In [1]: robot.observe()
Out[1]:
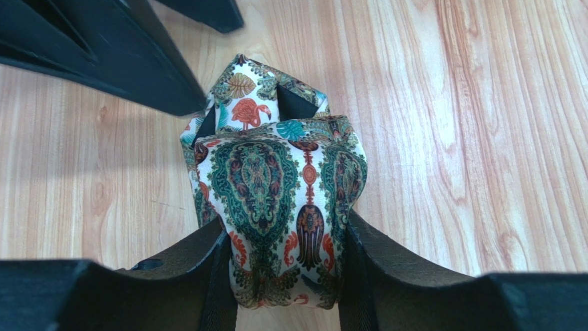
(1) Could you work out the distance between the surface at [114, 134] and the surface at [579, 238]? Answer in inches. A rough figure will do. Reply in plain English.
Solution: Around 9 inches, point to point.
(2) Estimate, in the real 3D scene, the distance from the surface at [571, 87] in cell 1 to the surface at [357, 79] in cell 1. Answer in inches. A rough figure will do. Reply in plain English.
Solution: Looks like 4 inches.
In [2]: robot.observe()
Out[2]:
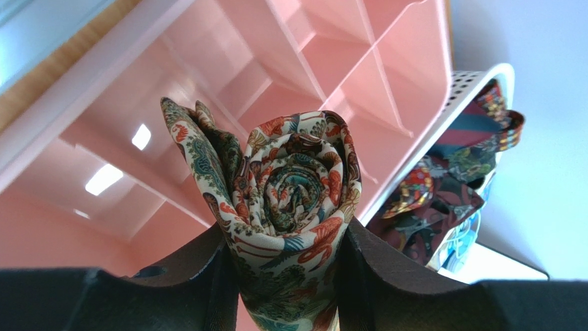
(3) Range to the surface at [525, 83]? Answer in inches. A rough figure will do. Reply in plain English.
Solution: It's 17 inches away.
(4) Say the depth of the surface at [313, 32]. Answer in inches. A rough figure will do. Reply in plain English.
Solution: I'd estimate 11 inches.
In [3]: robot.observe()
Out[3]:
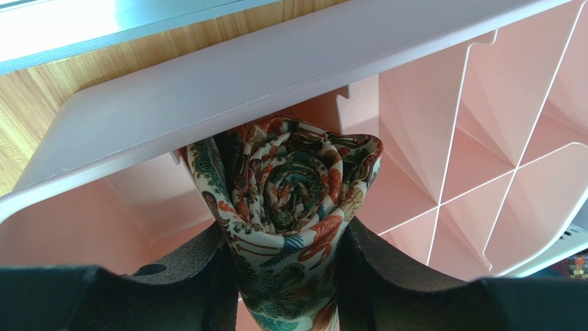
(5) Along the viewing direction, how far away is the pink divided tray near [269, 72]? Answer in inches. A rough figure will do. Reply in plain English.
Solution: About 4 inches from the camera.
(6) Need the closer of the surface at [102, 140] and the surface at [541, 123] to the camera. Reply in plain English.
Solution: The surface at [102, 140] is closer to the camera.
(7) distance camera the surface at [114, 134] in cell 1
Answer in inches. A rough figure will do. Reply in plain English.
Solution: The surface at [114, 134] in cell 1 sits about 7 inches away.
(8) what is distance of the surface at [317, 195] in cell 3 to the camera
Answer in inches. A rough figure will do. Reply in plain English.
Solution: Maybe 4 inches.
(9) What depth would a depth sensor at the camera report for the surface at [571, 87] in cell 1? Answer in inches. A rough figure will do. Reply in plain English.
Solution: Close to 6 inches.
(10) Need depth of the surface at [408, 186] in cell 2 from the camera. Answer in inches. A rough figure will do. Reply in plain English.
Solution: About 12 inches.
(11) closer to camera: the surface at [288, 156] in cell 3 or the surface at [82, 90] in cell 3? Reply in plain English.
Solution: The surface at [288, 156] in cell 3 is the nearer one.
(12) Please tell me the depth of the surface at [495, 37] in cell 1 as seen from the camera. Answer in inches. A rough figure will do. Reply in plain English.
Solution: Somewhere near 6 inches.
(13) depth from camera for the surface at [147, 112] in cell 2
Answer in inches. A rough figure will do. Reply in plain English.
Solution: Estimated at 9 inches.
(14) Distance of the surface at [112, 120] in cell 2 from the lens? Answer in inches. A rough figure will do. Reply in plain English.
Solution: 8 inches from the camera.
